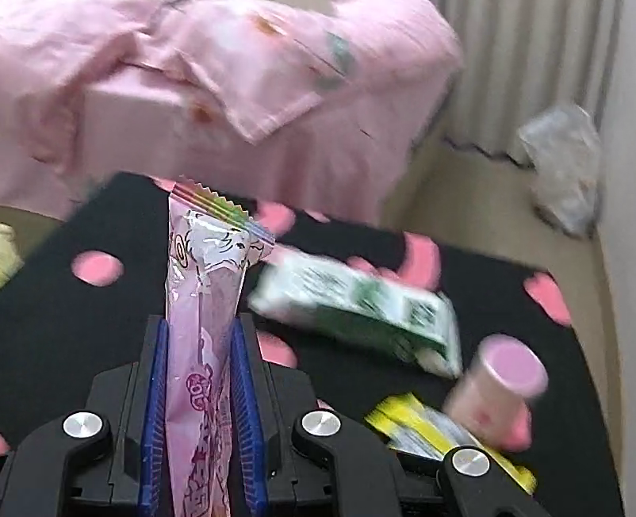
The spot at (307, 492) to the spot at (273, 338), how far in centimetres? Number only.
30.9
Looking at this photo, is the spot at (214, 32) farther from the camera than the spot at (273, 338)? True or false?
True
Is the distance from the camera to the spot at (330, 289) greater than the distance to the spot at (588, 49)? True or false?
False
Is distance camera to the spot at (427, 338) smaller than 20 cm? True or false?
False
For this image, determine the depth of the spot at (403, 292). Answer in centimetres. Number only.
40.8
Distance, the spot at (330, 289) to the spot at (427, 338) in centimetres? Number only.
8.8
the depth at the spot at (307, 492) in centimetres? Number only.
7.2
